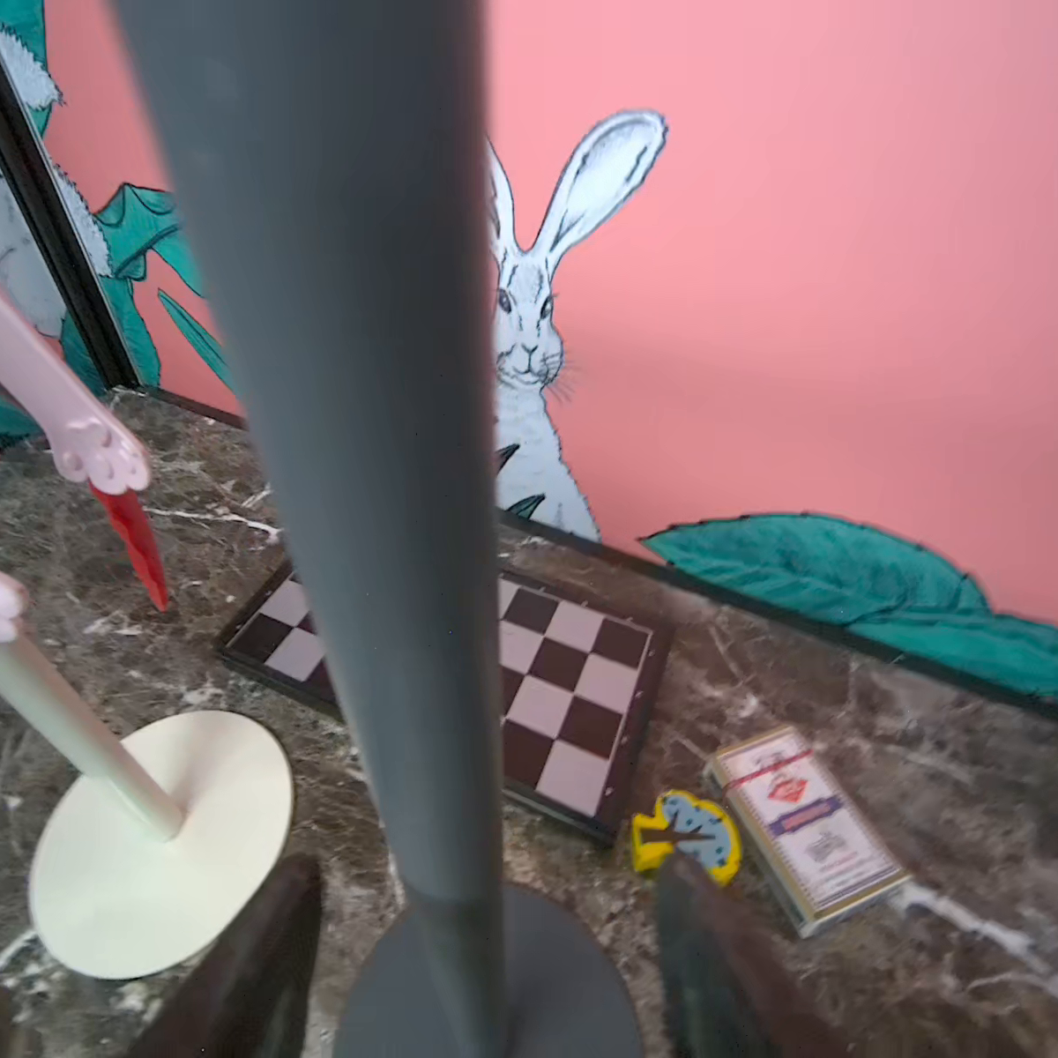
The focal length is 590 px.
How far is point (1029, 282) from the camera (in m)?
0.304
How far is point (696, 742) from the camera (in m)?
0.374
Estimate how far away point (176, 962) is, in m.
0.297
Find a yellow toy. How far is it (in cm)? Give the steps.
Location: (692, 828)
Edges: (631, 826), (740, 844)
Span in the image = √((740 − 631)² + (844 − 826)²) = 110 px
Physical span ≈ 5.8 cm
Depth = focal length × physical span / span in the image = 590 × 5.8 / 110 = 31.1 cm
